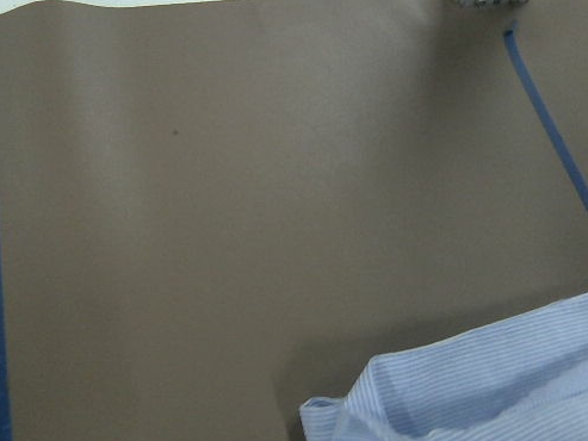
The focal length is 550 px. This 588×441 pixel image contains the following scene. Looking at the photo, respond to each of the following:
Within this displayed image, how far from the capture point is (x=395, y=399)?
31.7 centimetres

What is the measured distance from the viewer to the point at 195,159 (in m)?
0.366

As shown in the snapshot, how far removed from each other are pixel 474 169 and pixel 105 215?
25.3cm

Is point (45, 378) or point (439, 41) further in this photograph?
point (439, 41)

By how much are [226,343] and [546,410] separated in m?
0.191

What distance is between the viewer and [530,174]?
40.6 centimetres

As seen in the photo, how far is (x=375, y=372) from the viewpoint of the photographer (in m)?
0.323

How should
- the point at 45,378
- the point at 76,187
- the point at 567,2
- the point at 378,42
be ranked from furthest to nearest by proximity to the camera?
1. the point at 567,2
2. the point at 378,42
3. the point at 76,187
4. the point at 45,378

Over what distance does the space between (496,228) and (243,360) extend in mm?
193

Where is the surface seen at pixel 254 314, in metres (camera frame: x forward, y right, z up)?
(0.327, -0.023, -0.056)

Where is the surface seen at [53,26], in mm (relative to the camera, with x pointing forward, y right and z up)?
(391, -172, 139)

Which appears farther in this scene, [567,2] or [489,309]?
[567,2]

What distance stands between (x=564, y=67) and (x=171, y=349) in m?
0.378

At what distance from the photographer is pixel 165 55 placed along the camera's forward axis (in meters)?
0.399

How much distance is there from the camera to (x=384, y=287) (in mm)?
349

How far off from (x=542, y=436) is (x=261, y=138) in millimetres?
251

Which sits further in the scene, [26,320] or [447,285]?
[447,285]

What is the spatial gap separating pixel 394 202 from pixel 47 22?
277mm

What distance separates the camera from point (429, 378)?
1.070 ft

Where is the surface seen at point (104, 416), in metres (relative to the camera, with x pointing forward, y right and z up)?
(0.289, -0.101, -0.105)

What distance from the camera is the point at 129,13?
0.410m

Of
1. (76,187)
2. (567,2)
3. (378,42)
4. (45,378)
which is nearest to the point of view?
(45,378)

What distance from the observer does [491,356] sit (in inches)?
13.29
